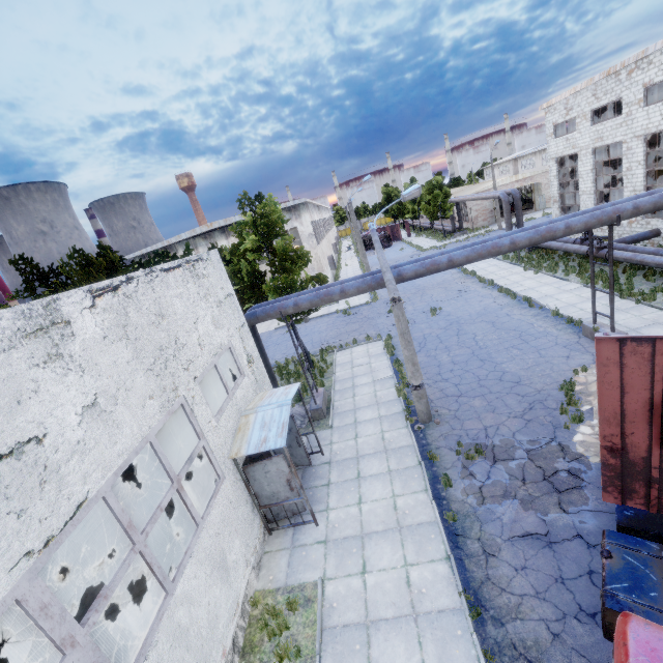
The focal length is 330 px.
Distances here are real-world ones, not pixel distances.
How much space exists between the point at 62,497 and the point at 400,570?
6971 mm

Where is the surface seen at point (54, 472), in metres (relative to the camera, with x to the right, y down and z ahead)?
(-3.65, 1.86, 4.37)

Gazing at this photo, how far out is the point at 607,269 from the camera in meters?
20.5

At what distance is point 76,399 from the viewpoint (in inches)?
195

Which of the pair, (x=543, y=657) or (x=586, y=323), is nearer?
(x=543, y=657)

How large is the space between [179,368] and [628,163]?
2972 centimetres

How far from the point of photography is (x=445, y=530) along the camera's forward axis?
8.23 metres

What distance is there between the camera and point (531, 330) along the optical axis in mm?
16219

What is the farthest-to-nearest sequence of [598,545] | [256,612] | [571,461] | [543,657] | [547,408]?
[547,408] > [571,461] > [256,612] > [598,545] > [543,657]

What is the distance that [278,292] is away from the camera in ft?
53.1

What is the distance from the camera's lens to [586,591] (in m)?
6.34

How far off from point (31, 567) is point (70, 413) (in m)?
1.84

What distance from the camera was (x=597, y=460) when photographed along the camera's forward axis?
8734mm

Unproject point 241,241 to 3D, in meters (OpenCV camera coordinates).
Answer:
(-4.66, -4.66, 17.23)

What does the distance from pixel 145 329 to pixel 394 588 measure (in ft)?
25.6

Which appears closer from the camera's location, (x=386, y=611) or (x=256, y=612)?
(x=386, y=611)

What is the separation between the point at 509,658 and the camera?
19.0 feet

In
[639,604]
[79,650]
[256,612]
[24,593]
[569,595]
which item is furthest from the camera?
[256,612]

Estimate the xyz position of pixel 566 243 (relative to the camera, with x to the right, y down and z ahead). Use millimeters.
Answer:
(16788, -6263, 23719)

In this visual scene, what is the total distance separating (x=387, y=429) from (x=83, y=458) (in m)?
9.77

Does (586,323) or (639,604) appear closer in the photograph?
(639,604)

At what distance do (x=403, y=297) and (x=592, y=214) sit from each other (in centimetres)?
1653

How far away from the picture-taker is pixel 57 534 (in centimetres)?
421
